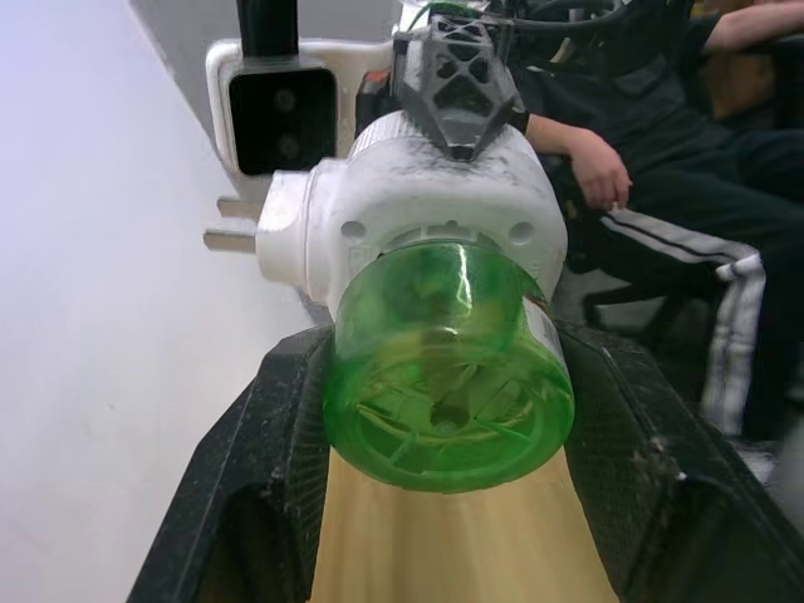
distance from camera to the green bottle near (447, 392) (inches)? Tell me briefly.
From the viewpoint of this photo, the green bottle near (447, 392) is 3.2 in away.
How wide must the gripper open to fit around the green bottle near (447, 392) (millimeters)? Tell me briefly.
The green bottle near (447, 392) has a width of 37 mm.
